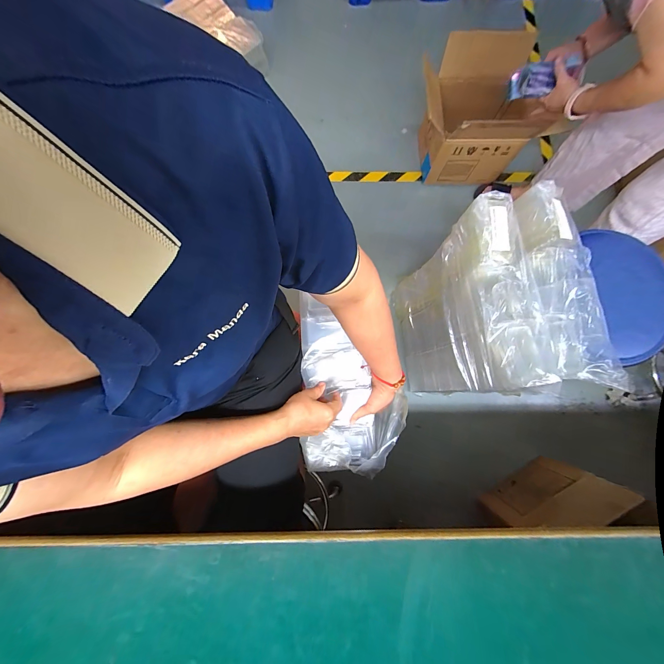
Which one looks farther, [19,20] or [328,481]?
[328,481]

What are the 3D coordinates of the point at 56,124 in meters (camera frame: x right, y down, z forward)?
(-0.103, -0.077, 0.110)

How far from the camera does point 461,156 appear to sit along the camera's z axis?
41.63 inches

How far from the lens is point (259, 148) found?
14.7 centimetres

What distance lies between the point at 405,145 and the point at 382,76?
0.38 metres

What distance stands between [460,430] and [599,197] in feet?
3.02

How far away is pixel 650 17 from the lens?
1.508ft

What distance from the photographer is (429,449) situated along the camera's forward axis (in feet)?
3.38

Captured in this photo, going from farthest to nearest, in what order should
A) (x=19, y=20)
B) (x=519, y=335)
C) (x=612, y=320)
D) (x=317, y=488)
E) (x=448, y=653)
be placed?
(x=317, y=488) → (x=612, y=320) → (x=519, y=335) → (x=448, y=653) → (x=19, y=20)

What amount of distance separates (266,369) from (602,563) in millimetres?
490

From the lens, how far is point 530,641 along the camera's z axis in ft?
1.07

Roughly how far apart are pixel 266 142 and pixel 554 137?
5.229ft

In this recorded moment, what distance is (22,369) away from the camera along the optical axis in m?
0.18

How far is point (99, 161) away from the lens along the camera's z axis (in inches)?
4.65

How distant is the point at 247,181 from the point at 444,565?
43.3cm

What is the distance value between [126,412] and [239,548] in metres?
0.22

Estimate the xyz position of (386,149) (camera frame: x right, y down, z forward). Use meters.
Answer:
(0.253, -0.851, 1.366)

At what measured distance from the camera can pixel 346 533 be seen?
1.153 ft

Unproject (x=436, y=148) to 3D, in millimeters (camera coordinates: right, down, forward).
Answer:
(368, -643, 1029)

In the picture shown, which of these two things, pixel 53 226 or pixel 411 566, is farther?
pixel 411 566

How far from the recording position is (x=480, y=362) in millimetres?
650

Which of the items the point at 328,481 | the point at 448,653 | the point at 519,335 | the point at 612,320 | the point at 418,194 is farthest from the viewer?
the point at 418,194

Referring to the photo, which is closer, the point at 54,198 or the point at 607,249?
the point at 54,198
